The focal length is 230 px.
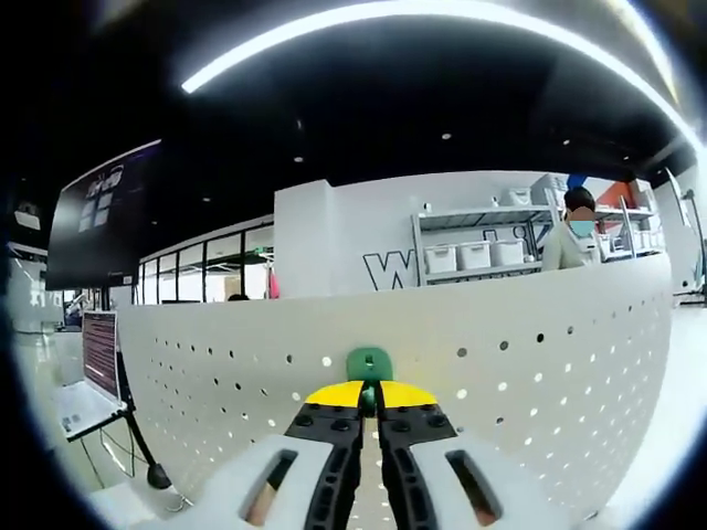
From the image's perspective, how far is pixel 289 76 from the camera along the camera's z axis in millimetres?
1361

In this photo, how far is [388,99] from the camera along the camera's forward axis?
171.6cm

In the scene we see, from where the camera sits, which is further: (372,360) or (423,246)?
(423,246)

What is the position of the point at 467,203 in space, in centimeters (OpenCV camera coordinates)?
(118.4, -78.8, 246.8)

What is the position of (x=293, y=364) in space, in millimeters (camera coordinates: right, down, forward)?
(-45, 58, 132)

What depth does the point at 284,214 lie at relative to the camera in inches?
107.12

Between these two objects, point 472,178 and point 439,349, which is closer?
point 439,349

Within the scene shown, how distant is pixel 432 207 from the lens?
8.365 ft

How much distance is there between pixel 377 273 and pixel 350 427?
253.3 cm

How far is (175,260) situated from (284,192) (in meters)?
3.37

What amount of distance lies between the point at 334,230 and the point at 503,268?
6.162 feet

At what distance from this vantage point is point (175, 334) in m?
0.16

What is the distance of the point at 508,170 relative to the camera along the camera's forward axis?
2.45m

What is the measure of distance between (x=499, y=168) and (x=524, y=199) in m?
0.81

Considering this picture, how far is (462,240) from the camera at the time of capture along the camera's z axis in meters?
2.44

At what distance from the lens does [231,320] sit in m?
0.14

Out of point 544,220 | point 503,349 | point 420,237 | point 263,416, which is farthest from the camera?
point 544,220

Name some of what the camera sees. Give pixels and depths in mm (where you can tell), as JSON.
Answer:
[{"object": "plate", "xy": [530, 353], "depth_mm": 106}, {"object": "green hook", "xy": [370, 363], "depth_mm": 120}, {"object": "laptop", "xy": [94, 364]}]
